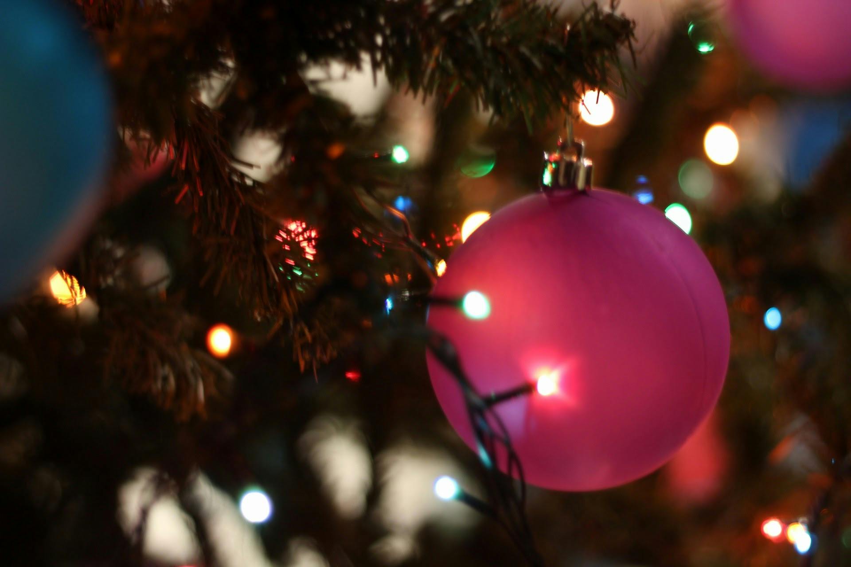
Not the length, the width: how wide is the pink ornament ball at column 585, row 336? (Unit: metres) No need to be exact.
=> That'd be about 0.06 m.
